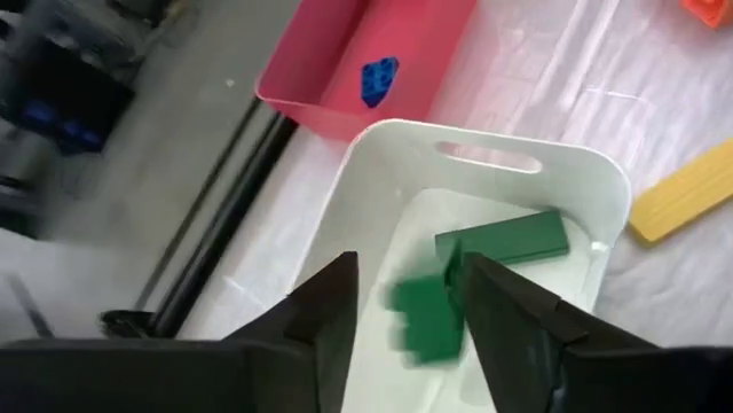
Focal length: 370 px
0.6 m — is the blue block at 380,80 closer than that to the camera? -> yes
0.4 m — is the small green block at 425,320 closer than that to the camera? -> yes
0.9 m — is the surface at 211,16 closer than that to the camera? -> no
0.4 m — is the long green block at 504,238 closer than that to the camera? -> yes
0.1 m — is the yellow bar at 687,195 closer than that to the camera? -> no
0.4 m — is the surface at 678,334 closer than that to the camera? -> yes
